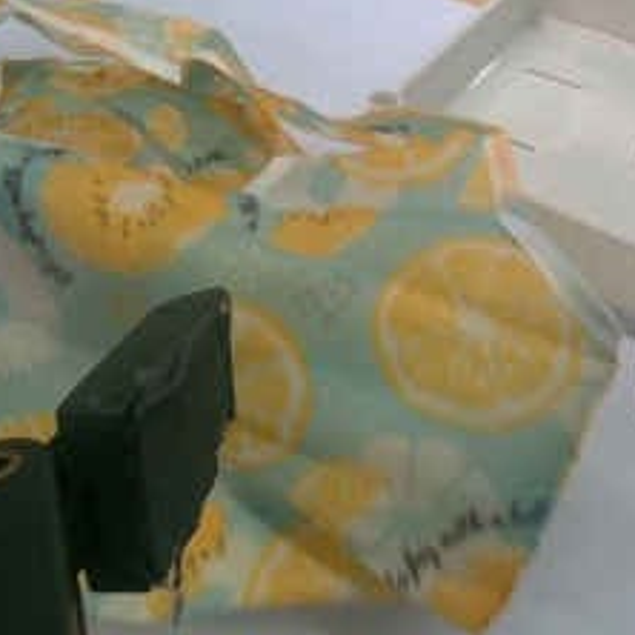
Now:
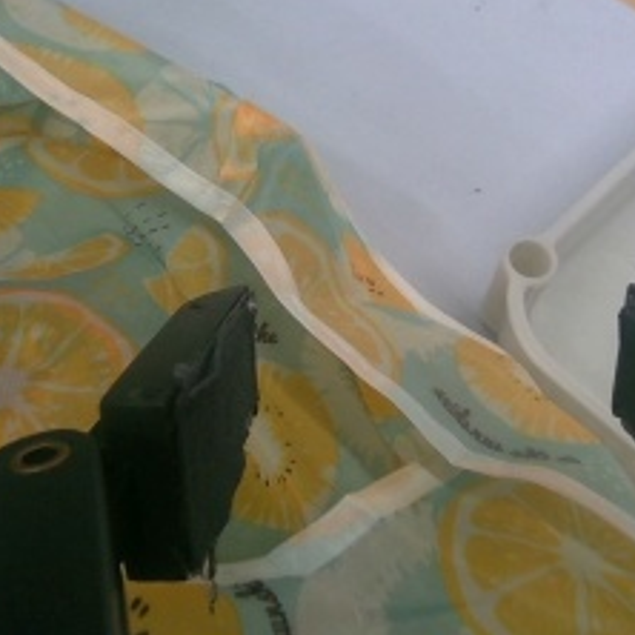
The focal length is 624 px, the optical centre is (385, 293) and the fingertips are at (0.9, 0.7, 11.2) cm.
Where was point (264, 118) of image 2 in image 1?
[195, 24]
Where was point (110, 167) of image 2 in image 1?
[98, 82]
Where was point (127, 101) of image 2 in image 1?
[106, 25]
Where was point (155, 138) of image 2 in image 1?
[129, 42]
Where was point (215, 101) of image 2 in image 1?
[162, 20]
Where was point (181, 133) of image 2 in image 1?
[144, 37]
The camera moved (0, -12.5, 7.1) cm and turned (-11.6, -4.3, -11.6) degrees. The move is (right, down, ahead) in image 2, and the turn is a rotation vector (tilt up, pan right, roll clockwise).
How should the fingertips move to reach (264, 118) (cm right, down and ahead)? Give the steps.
In image 1: (195, 24)
Lens distortion: small
Without the rotation = (195, 24) rotated by (11.6, 4.3, 11.6) degrees = (302, -169)
Disparity in y = -169 − 118 = -287 px
Pixels from centre = -169 − 293 = -462 px
Depth = (focal length × move down − pixels from centre × move ahead) / disparity = (624 × (-12.5) − (-462) × 7.1) / (-287) = (-7800 − (-3280.2)) / (-287) = -4519.8 / (-287) = 15.7 cm
Right of the camera = (x − centre x) × depth / focal length = (264 − 385) × 15.7 / 624 = -3.0 cm
Down from the camera = (y − centre y) × depth / focal length = (118 − 293) × 15.7 / 624 = -4.4 cm
From the fingertips = (right, down, depth) − fingertips = (-3.0, -4.4, 15.7) − (0.9, 0.7, 11.2) = (-3.9, -5.1, 4.5) cm
Between the fingers? no
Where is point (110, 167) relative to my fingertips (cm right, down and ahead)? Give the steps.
In image 1: (98, 82)
Lens distortion: small
Without the rotation = (98, 82) rotated by (11.6, 4.3, 11.6) degrees = (191, -117)
Disparity in y = -117 − 167 = -284 px
Pixels from centre = -117 − 293 = -410 px
Depth = (focal length × move down − pixels from centre × move ahead) / disparity = (624 × (-12.5) − (-410) × 7.1) / (-284) = (-7800 − (-2911)) / (-284) = -4889 / (-284) = 17.2 cm
Right of the camera = (x − centre x) × depth / focal length = (110 − 385) × 17.2 / 624 = -7.6 cm
Down from the camera = (y − centre y) × depth / focal length = (167 − 293) × 17.2 / 624 = -3.5 cm
From the fingertips = (right, down, depth) − fingertips = (-7.6, -3.5, 17.2) − (0.9, 0.7, 11.2) = (-8.5, -4.2, 6.0) cm
Between the fingers? no
